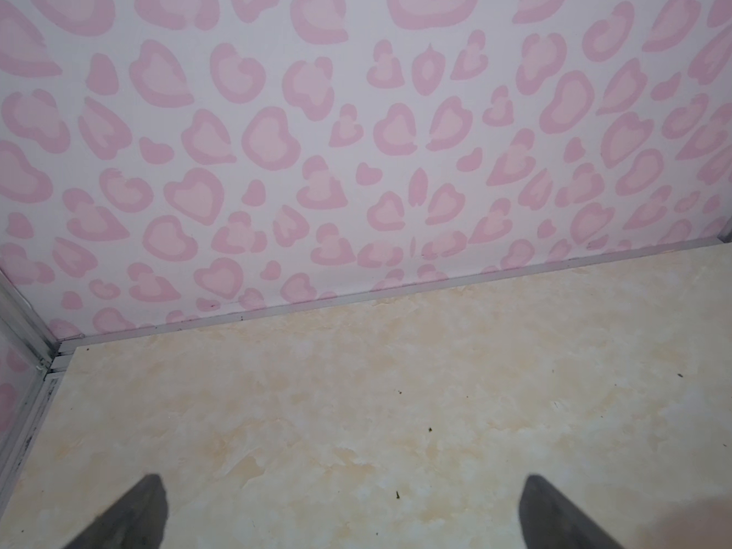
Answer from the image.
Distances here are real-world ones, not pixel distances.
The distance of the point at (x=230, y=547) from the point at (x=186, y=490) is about 7.9 cm.
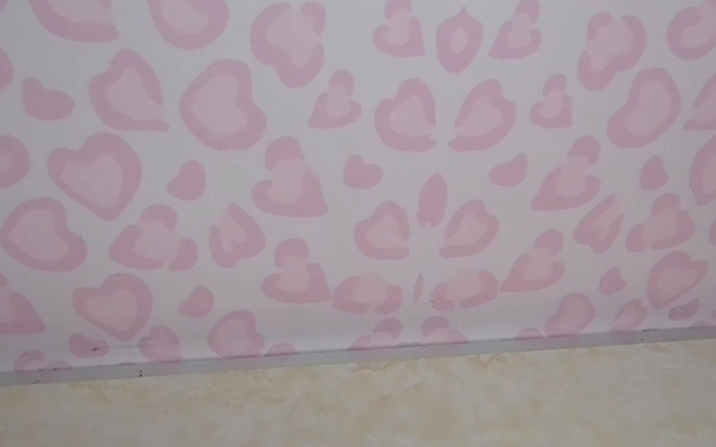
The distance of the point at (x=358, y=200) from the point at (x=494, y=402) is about 23.1 cm.
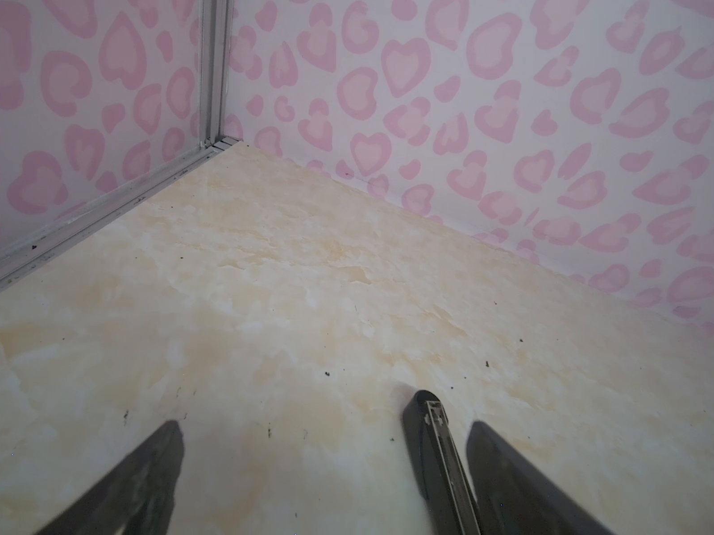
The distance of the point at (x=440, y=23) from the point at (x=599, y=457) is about 52.1 cm.
